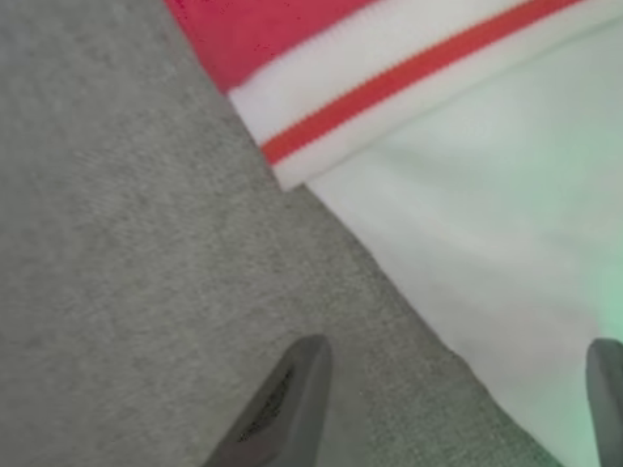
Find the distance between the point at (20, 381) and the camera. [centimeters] 12.9 centimetres
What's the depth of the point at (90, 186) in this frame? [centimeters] 13.0 centimetres
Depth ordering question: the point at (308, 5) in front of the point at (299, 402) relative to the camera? Nope
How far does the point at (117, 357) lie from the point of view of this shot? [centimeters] 12.7 centimetres
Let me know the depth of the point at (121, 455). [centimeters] 12.6 centimetres
